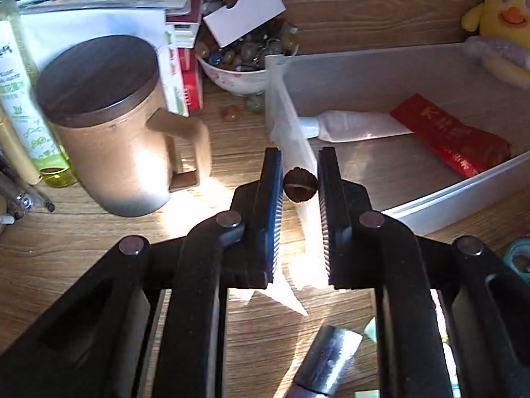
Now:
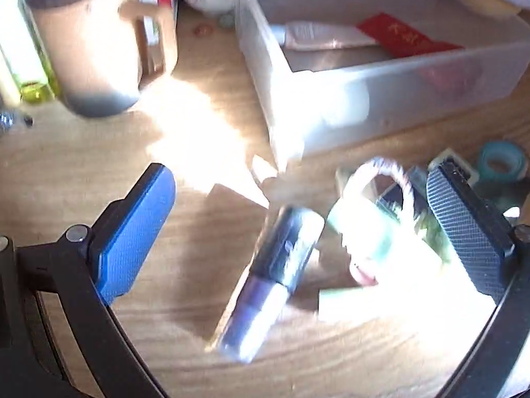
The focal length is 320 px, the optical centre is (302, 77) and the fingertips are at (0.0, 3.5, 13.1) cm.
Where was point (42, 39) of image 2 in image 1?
[62, 141]
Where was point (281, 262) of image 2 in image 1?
[324, 376]
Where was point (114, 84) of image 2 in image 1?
[142, 189]
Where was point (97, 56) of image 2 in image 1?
[123, 168]
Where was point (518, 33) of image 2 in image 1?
out of view
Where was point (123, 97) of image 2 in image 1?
[152, 198]
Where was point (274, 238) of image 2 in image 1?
[316, 355]
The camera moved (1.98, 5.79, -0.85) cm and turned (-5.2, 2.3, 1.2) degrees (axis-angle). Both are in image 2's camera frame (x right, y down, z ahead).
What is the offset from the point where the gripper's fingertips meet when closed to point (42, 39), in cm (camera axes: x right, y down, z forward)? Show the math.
In image 1: (62, 141)
Lens distortion: too large to triangulate
Depth ≈ 16.4 cm
Right of the camera ≈ -17.7 cm
Down from the camera ≈ -2.6 cm
Offset = (right, down, depth) - fingertips = (-17.7, -2.6, 16.4) - (0.0, 3.5, 13.1) = (-17.7, -6.1, 3.3) cm
Between the fingers? no
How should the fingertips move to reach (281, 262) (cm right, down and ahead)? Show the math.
In image 1: (324, 376)
Lens distortion: too large to triangulate
Depth ≈ 13.5 cm
Right of the camera ≈ -1.0 cm
Down from the camera ≈ 8.8 cm
Offset = (right, down, depth) - fingertips = (-1.0, 8.8, 13.5) - (0.0, 3.5, 13.1) = (-1.0, 5.3, 0.4) cm
Between the fingers? no
